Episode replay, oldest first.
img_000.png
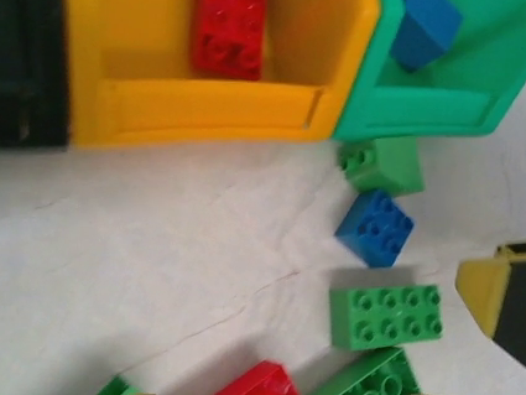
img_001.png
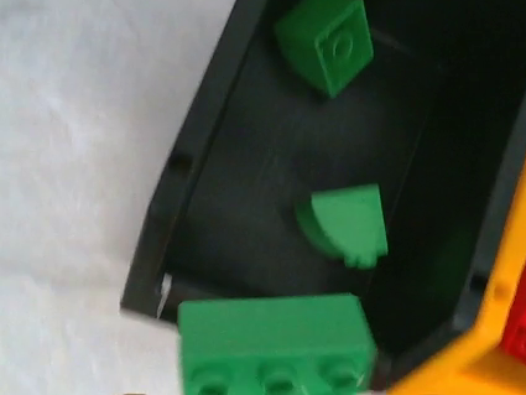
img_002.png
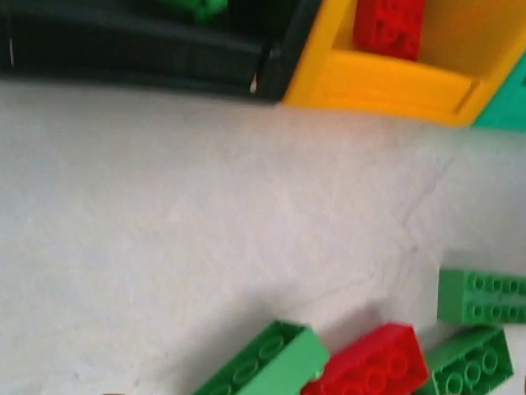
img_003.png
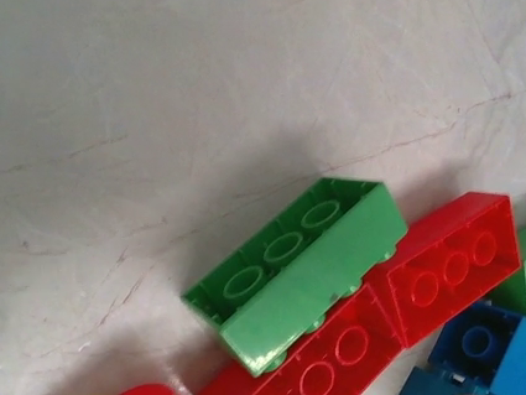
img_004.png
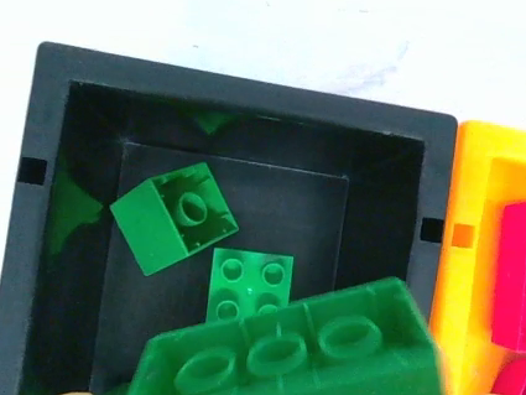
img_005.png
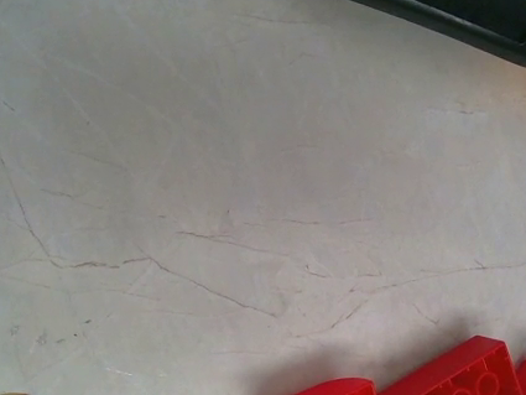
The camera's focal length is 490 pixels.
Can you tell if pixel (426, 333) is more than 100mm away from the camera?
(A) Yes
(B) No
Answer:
(A) Yes
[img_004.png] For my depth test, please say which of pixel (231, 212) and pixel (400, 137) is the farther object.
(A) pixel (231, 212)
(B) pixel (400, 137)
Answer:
(A) pixel (231, 212)
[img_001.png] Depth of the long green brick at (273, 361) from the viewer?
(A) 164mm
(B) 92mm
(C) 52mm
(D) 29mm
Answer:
(B) 92mm
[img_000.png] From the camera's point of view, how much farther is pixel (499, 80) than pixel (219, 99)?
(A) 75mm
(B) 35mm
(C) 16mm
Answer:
(A) 75mm
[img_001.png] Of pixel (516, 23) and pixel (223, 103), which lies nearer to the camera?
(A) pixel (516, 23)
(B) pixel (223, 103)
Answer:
(B) pixel (223, 103)
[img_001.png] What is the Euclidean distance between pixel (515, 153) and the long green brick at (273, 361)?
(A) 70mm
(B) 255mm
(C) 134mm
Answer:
(C) 134mm
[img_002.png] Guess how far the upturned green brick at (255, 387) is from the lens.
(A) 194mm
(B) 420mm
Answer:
(A) 194mm
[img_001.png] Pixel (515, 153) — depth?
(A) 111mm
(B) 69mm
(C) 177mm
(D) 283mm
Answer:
(C) 177mm
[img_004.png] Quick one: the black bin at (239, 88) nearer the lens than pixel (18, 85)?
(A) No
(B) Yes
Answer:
(B) Yes
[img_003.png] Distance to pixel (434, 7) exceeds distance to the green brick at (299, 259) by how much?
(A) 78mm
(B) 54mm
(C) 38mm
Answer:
(B) 54mm
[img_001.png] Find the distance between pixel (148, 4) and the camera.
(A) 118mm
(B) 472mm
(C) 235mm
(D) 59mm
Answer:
(C) 235mm
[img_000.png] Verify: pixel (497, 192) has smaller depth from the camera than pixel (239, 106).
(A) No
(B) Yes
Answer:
(A) No
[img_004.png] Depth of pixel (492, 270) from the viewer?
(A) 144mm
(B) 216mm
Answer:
(B) 216mm
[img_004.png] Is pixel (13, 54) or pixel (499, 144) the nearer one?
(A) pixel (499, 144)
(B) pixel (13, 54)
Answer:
(A) pixel (499, 144)
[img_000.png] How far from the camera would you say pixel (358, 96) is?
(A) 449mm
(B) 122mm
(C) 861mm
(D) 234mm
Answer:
(D) 234mm
